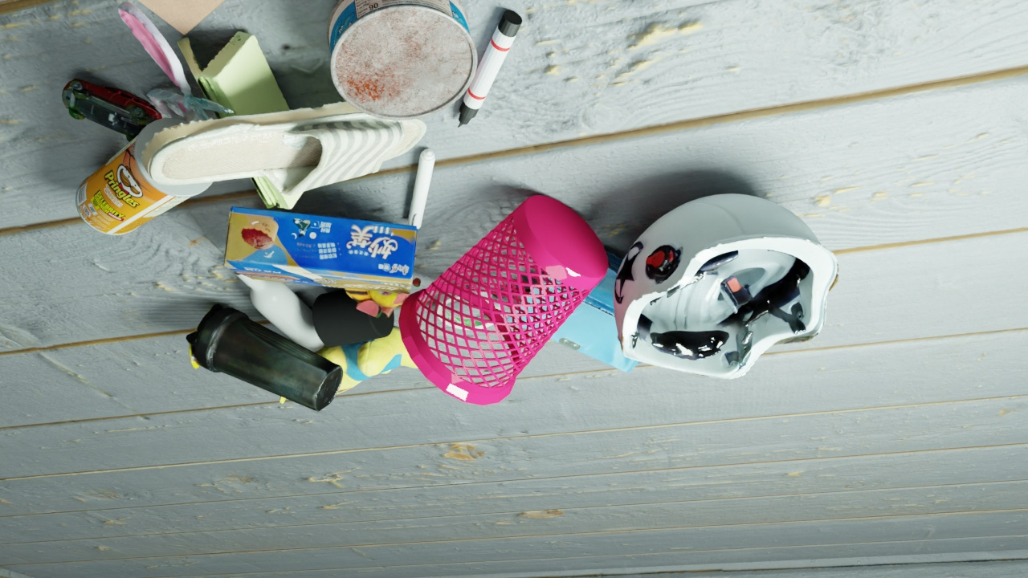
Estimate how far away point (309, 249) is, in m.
0.84
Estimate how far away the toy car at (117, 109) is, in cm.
74.6
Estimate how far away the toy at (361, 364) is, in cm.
114.9
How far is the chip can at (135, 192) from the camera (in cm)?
76.7
